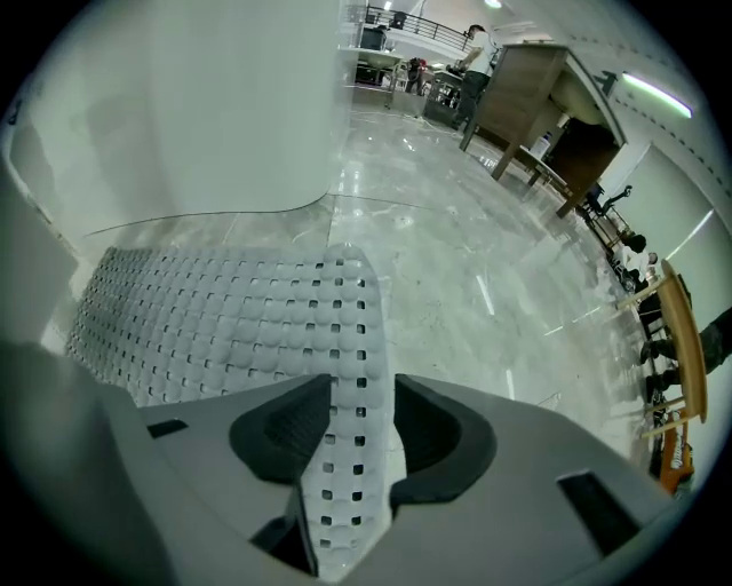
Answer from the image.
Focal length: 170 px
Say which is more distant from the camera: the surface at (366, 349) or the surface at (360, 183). surface at (360, 183)
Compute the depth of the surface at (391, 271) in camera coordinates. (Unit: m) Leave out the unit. 0.242
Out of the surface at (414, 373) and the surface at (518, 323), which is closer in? surface at (414, 373)
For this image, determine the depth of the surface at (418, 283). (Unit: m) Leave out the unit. 0.239
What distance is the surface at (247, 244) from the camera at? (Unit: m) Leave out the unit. 0.230
